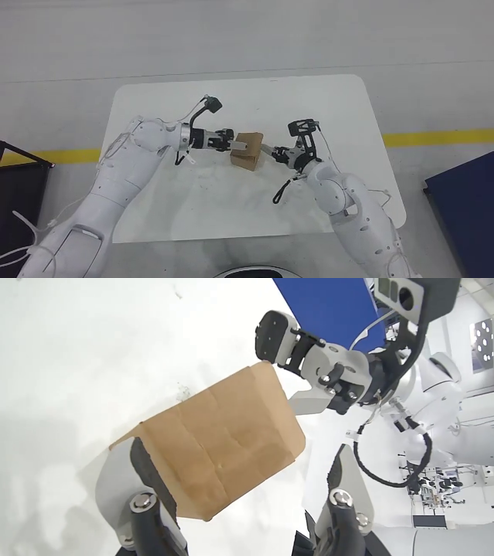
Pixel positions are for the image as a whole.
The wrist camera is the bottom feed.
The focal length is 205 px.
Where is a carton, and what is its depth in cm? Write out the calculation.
Location: (223, 446)
Endpoints: (186, 400), (237, 499)
Size in the image = √((237 - 186)² + (499 - 400)²) = 111 px
Actual size ≈ 7.5 cm
Distance from the camera = focal length · actual size / size in the image = 205 · 7.5 / 111 = 13.9 cm
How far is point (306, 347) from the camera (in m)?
0.227
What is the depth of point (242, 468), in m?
0.144
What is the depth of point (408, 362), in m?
0.204
